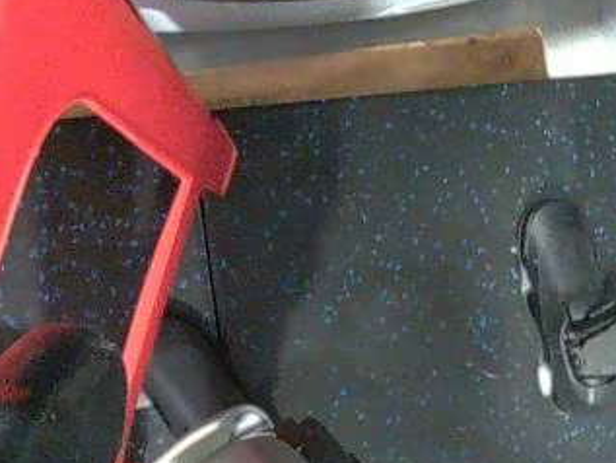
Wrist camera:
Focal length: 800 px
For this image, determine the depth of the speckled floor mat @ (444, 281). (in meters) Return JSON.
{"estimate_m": 0.69}

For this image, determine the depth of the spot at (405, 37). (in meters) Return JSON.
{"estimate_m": 0.78}

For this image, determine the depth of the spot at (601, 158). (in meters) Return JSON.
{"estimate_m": 0.71}

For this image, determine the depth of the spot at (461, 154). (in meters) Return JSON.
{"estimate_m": 0.69}

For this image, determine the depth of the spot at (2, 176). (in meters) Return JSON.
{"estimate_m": 0.25}

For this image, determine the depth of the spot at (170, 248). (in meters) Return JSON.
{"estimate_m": 0.53}

